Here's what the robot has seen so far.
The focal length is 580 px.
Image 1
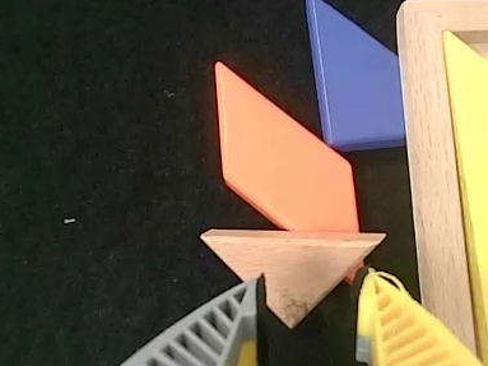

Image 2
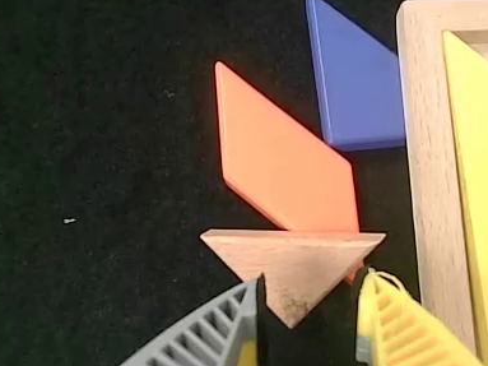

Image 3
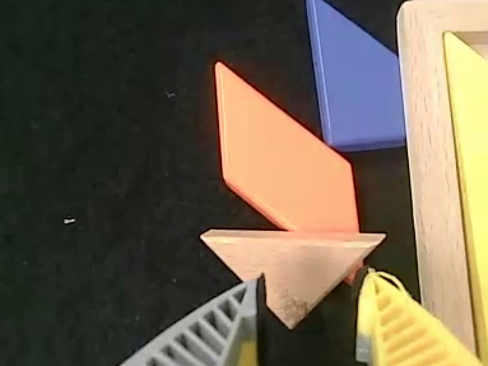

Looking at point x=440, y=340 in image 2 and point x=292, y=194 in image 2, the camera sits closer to point x=440, y=340 in image 2.
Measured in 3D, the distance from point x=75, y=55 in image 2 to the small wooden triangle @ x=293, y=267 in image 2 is 9 cm.
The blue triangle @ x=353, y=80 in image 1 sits 16 cm from the camera.
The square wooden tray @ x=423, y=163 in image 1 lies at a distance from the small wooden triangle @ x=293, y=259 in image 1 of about 4 cm.
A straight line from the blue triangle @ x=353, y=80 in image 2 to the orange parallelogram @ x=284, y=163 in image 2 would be 3 cm long.
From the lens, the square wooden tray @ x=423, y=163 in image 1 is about 15 cm away.
